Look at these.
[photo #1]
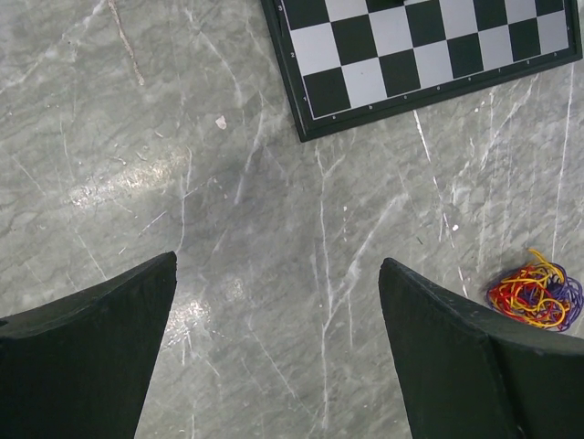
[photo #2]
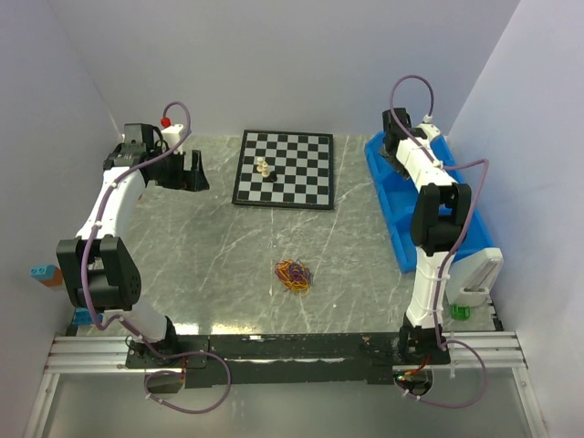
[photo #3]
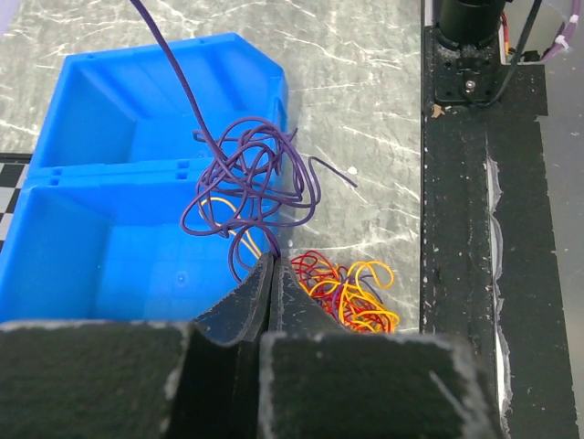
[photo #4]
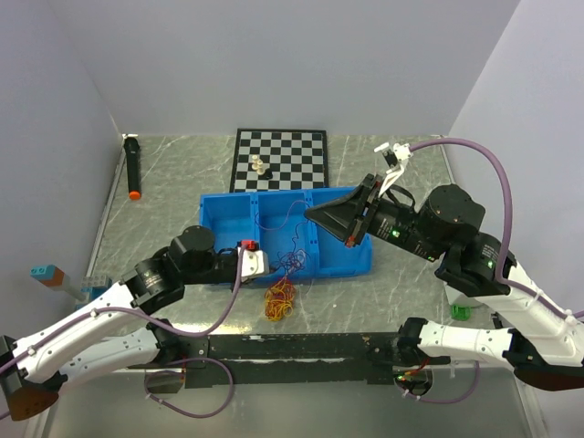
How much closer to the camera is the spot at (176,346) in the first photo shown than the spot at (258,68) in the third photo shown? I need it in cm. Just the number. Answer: 7.6
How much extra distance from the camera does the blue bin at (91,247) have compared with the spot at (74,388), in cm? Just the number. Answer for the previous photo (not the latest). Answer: 37.9
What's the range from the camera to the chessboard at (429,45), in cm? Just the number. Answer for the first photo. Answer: 31.7
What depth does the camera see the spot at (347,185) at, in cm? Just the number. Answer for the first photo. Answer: 33.5
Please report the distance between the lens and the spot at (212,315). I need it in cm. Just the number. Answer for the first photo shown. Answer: 31.6
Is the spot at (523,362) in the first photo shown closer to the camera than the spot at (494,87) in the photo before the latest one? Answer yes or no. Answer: Yes
